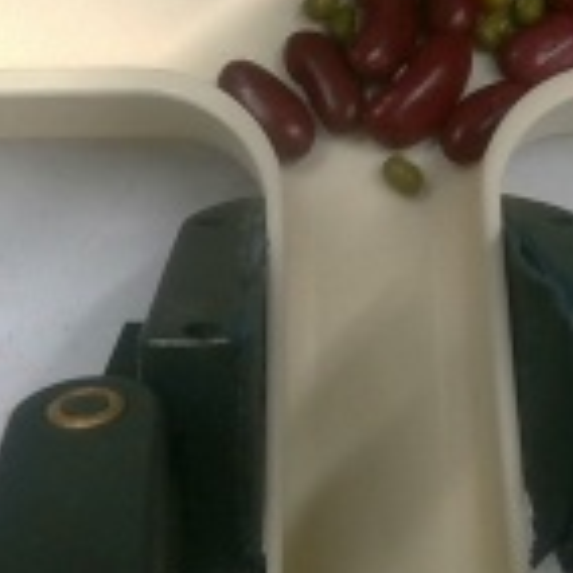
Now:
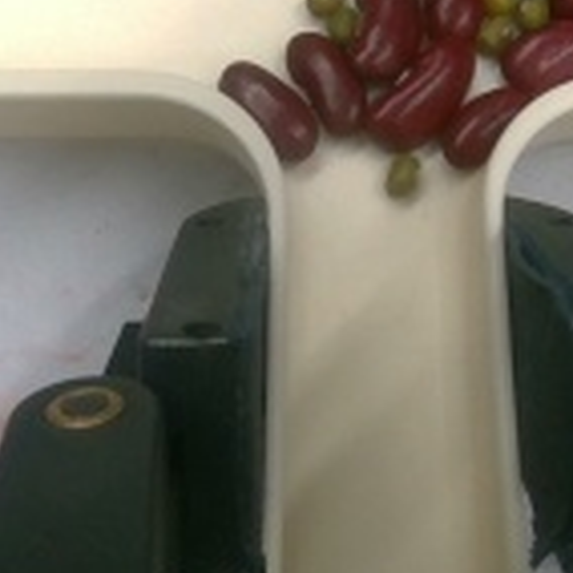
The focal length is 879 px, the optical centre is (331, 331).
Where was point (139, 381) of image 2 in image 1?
on the gripper
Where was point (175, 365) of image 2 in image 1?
on the gripper
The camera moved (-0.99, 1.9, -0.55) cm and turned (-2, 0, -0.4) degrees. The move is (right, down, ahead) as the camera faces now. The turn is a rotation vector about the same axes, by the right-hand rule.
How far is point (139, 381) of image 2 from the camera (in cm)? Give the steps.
Match in image 1: it moves with the camera, so can't triangulate
Depth: about 6.9 cm
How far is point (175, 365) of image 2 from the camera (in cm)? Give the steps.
Match in image 1: it moves with the camera, so can't triangulate
Depth: about 6.8 cm
